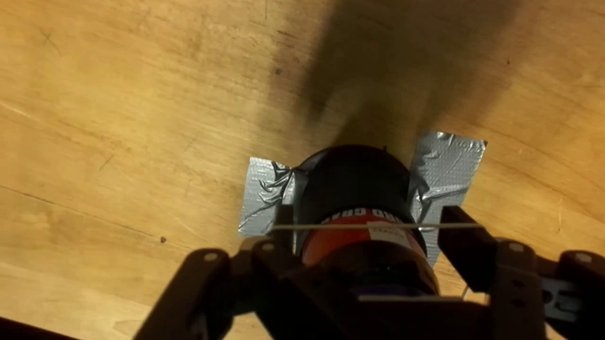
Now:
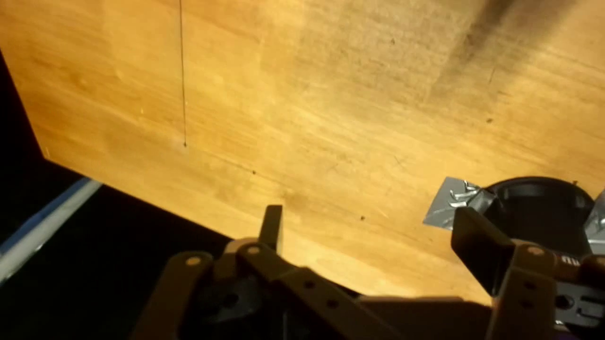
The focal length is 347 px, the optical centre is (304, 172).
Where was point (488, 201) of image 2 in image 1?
[303, 185]
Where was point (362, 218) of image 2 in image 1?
[162, 240]
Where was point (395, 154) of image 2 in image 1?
[183, 131]
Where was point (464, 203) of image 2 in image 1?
[278, 194]
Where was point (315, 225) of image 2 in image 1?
[103, 264]
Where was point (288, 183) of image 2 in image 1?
[50, 198]
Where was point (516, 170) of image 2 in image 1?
[323, 139]
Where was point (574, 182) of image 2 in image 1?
[384, 148]
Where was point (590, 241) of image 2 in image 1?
[418, 227]
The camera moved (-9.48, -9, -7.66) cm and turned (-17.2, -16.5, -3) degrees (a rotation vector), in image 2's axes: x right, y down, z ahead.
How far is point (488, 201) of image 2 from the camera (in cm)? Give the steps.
Match in image 1: (303, 185)
Lens distortion: small
Without the rotation = (303, 185) rotated by (17.2, 16.5, 3) degrees = (410, 79)
Parallax in y = 79 - 201 = -122 px
Pixels from centre = 79 - 172 = -93 px
Depth = (focal length * move down - pixels from centre * move ahead) / parallax = (347 * (-9) - (-93) * (-7.66)) / (-122) = (-3123 - 712.38) / (-122) = -3835.38 / (-122) = 31.4 cm
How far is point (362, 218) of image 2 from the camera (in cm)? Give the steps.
Match in image 1: (162, 240)
Lens distortion: small
Without the rotation = (162, 240) rotated by (17.2, 16.5, 3) degrees = (270, 129)
Parallax in x = 270 - 362 = -92 px
Pixels from centre = 270 - 304 = -34 px
Depth = (focal length * move right - pixels from centre * move ahead) / parallax = (347 * (-9.48) - (-34) * (-7.66)) / (-92) = (-3289.56 - 260.44) / (-92) = -3550 / (-92) = 38.6 cm
